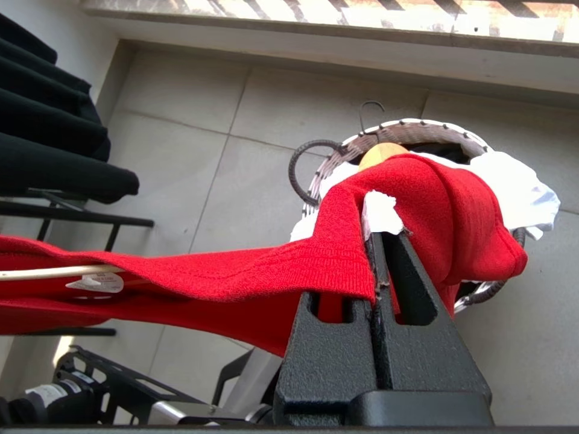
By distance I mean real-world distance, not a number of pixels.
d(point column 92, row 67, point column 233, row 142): 64.5cm
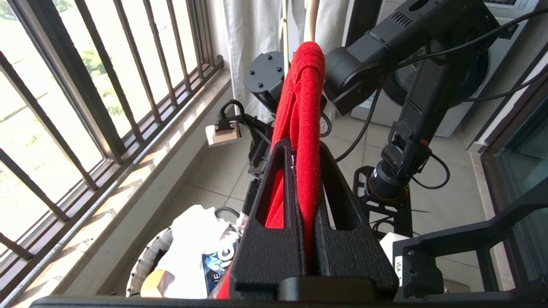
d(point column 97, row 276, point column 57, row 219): 24.8cm
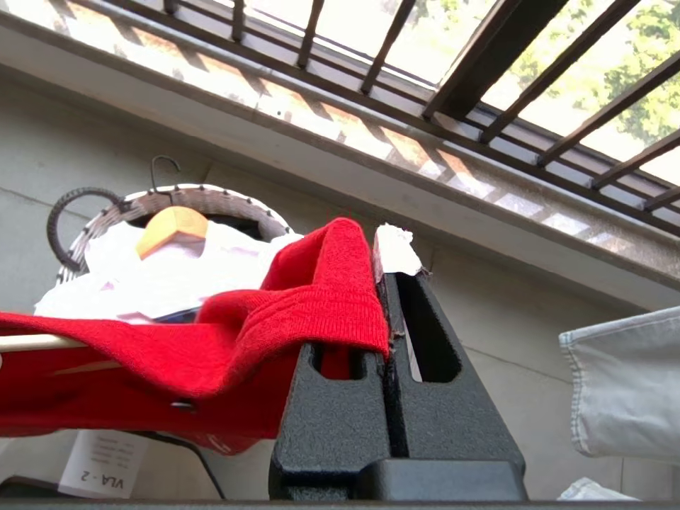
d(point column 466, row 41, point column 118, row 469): 91.0cm
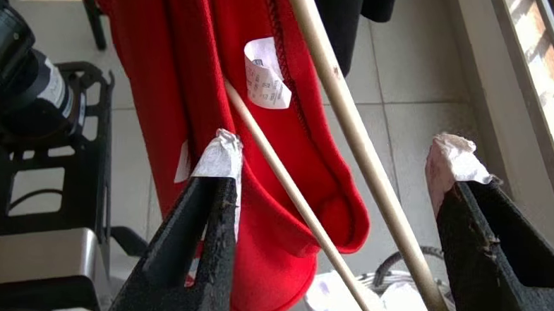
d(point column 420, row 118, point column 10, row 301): 104.1cm
